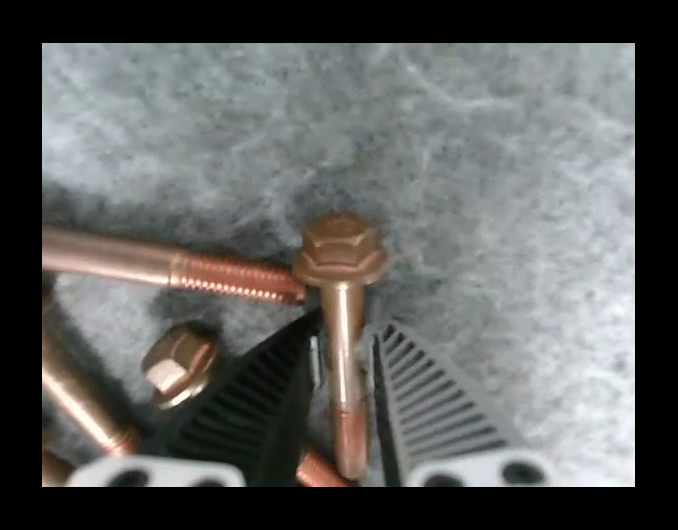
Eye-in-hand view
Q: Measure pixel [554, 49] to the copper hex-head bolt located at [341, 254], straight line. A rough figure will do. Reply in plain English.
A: My estimate is 58 millimeters.
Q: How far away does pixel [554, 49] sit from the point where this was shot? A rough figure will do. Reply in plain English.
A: Depth: 93 millimeters.
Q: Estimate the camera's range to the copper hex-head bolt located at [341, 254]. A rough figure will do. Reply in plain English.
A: The camera is 98 millimeters from the copper hex-head bolt located at [341, 254].
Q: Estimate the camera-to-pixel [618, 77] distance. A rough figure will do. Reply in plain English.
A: 96 millimeters, roughly.
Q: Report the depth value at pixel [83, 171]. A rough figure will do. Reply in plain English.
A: Maybe 101 millimeters.
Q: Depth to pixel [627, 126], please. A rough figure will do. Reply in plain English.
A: Looks like 100 millimeters.
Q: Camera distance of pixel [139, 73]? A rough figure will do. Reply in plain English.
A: 94 millimeters or so.
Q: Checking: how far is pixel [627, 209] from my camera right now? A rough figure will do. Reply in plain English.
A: Looks like 108 millimeters.
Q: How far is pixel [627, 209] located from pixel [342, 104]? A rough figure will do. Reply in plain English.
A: Just about 68 millimeters.
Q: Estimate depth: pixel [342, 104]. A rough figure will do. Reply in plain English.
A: Approximately 97 millimeters.
